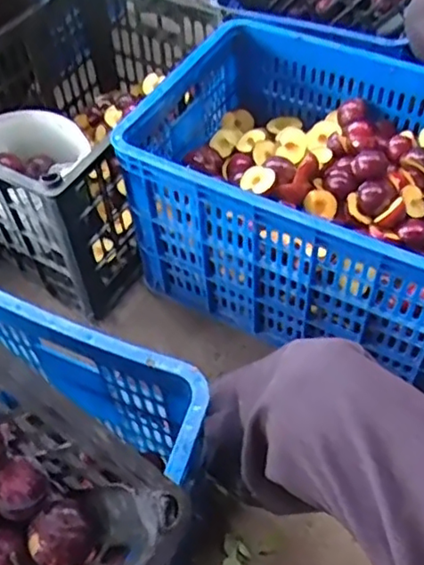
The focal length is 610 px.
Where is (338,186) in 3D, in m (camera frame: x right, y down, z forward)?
(0.177, -0.134, 0.857)

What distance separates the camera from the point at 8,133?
1.109 meters

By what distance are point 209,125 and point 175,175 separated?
0.316 metres

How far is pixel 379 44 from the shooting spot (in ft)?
3.272

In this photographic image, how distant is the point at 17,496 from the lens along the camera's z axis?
520mm

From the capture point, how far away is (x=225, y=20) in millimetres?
1050

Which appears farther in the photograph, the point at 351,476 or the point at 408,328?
the point at 408,328

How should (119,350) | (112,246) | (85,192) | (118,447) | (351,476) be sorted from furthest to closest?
(112,246)
(85,192)
(119,350)
(118,447)
(351,476)

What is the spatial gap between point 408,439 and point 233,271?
51.5 cm

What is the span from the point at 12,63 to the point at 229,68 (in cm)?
36.7

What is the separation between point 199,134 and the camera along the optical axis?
1.045 metres

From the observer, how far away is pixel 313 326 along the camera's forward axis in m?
0.888

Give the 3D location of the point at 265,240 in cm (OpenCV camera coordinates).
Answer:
(7.2, -5.5, 81.0)

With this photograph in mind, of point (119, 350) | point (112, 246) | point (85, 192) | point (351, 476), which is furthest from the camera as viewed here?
point (112, 246)

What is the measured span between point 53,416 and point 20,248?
0.598 m

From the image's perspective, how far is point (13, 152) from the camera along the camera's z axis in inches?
44.20

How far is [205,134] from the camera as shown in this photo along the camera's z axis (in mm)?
1059

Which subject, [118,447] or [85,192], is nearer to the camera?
[118,447]

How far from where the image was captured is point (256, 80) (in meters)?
1.079

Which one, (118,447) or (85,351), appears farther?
(85,351)

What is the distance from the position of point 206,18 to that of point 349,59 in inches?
11.21

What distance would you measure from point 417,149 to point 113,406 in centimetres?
54.3

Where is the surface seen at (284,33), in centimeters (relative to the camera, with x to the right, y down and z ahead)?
(11.6, -39.5, 98.5)
